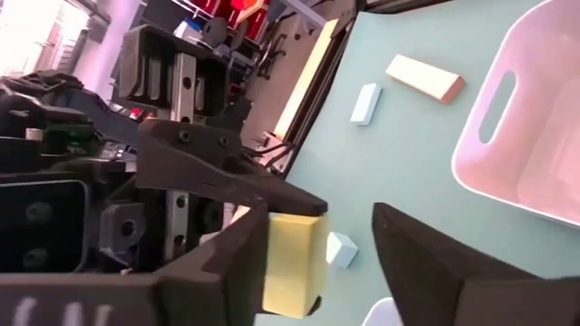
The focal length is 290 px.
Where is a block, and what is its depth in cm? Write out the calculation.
Location: (341, 247)
Opposite edges: (337, 265), (345, 235)
Apparent size = sqrt((345 - 337)**2 + (265 - 235)**2) = 31 px
Real size ~ 3.8 cm
Depth = focal length * real size / apparent size = 290 * 3.8 / 31 = 35.5 cm
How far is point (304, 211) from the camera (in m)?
0.105
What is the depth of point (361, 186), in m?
0.396
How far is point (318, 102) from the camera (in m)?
0.556
